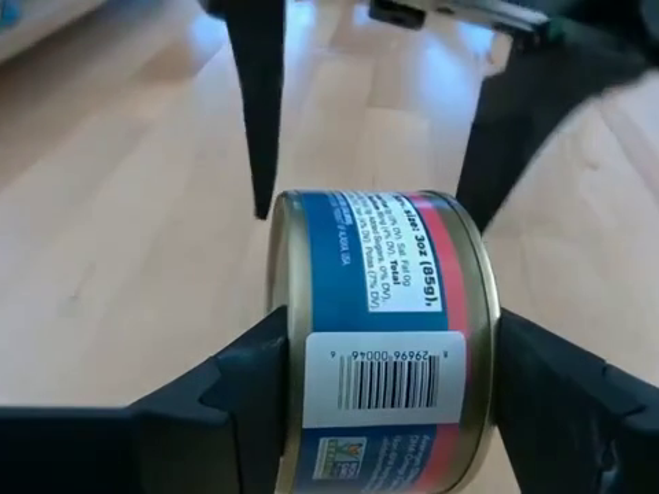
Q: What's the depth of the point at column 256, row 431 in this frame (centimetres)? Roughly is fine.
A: 8 cm
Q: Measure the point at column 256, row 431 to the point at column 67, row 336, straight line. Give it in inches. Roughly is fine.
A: 6 in
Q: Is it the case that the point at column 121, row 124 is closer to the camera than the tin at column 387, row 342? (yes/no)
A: no
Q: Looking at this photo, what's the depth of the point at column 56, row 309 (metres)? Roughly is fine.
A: 0.19 m
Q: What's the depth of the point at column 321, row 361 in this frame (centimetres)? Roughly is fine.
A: 9 cm
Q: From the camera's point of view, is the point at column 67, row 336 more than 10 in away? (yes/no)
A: no
